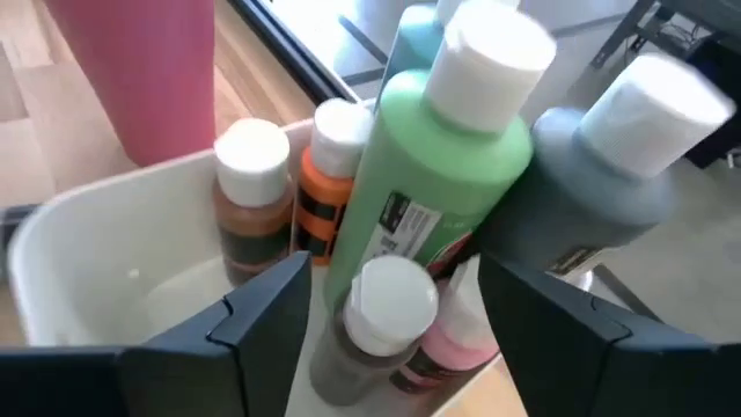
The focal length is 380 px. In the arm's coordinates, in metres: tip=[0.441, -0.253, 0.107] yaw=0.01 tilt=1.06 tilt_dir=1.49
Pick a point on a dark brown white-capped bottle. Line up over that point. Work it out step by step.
Dark brown white-capped bottle: at (376, 330)
Going straight down, the gripper lands at: (397, 285)
Error right in the image ≈ -0.005 m
Error up in the image ≈ -0.013 m
Image right, in the arm's axes = (cos(yaw), sin(yaw)) = (cos(0.01), sin(0.01)) = (1.000, 0.010)
Image up, in the arm's axes = (-sin(yaw), cos(yaw)) = (-0.010, 1.000)
Move = error right * image right + error up * image up = -0.005 * (1.000, 0.010) + (-0.013) * (-0.010, 1.000) = (-0.005, -0.013) m
Goal = tip + move = (0.441, -0.253) + (-0.005, -0.013) = (0.436, -0.266) m
Distance to move = sqrt((-0.005)^2 + (-0.013)^2) = 0.014 m
Lined up before moving (within 0.02 m)? 0.014 < 0.02, so yes
